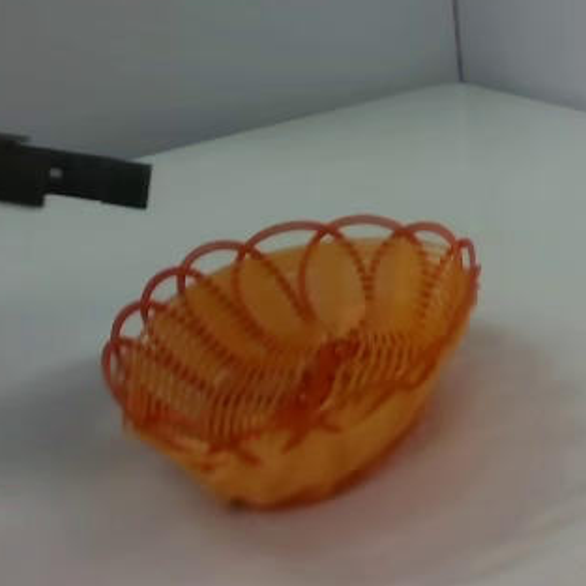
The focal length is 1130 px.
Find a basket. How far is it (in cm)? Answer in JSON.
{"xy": [300, 358], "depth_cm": 46.5}
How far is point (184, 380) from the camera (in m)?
0.442
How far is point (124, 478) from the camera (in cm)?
42.3
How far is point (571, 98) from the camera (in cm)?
82.8
